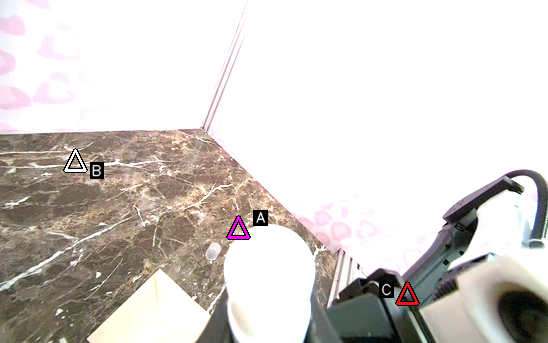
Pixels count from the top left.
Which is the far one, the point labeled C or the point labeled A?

The point labeled A, by depth.

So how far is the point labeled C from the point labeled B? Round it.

Just about 59 cm.

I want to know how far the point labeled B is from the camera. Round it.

41 cm, roughly.

